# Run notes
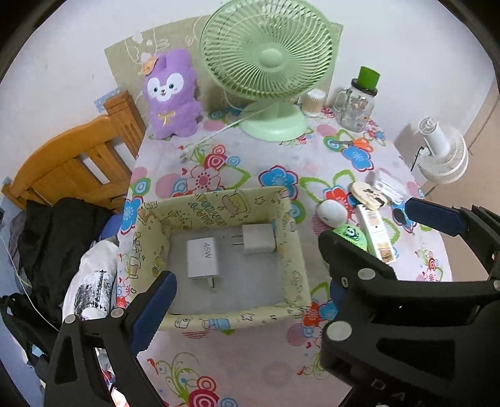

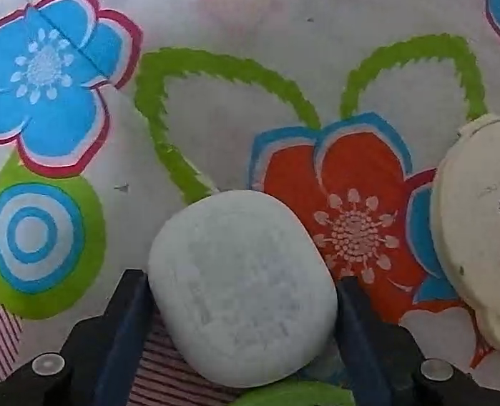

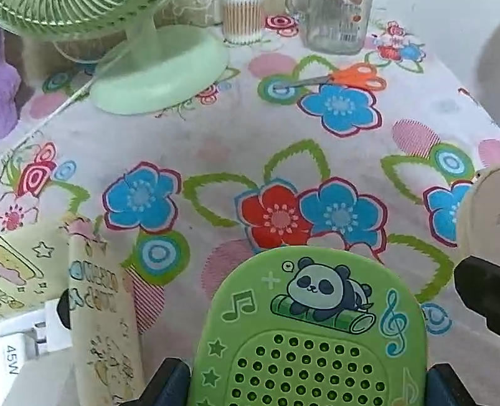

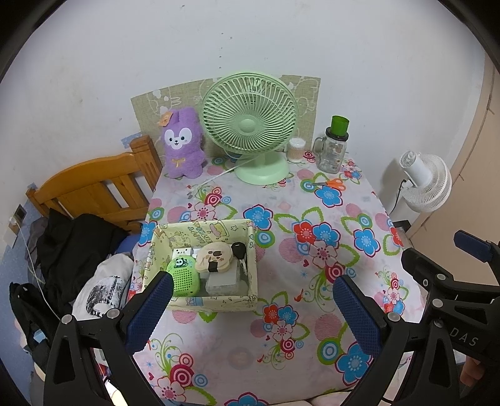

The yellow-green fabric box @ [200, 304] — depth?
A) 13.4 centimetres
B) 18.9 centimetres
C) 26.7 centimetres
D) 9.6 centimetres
C
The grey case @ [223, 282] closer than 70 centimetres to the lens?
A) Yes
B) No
A
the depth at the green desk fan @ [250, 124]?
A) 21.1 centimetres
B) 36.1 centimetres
B
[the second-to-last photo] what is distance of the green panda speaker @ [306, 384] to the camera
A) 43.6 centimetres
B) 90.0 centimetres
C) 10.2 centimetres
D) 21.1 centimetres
C
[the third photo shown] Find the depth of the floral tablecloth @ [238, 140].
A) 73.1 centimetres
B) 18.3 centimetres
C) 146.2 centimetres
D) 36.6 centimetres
D
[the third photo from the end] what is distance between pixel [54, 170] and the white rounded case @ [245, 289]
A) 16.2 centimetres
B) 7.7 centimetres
B
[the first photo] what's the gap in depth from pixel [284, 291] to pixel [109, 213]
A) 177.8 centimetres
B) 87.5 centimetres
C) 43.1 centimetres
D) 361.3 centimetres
C
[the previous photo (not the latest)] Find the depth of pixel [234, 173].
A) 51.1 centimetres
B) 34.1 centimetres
B
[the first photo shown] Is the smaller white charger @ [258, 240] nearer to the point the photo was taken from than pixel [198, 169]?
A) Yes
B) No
A
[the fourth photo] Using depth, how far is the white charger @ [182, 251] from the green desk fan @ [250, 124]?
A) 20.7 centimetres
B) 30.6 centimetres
B
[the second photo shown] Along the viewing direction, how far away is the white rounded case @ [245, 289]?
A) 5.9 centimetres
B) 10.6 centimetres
B
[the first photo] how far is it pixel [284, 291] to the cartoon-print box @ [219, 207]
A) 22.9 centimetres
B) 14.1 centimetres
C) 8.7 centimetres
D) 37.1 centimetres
B
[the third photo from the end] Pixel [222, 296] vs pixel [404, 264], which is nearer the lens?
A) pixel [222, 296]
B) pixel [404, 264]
A
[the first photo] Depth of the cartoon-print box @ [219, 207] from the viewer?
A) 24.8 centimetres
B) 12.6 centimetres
A
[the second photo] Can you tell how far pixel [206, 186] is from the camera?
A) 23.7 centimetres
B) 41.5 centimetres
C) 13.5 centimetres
C
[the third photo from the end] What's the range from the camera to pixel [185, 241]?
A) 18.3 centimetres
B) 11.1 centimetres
B
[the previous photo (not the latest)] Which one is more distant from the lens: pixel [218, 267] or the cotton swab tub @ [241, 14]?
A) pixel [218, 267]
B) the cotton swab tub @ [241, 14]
B
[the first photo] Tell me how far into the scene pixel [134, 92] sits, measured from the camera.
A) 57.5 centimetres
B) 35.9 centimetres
B
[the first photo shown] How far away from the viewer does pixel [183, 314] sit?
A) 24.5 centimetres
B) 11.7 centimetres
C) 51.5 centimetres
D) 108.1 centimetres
A
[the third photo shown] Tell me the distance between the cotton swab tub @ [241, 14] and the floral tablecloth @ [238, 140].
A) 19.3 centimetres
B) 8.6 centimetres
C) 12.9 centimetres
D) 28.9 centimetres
A
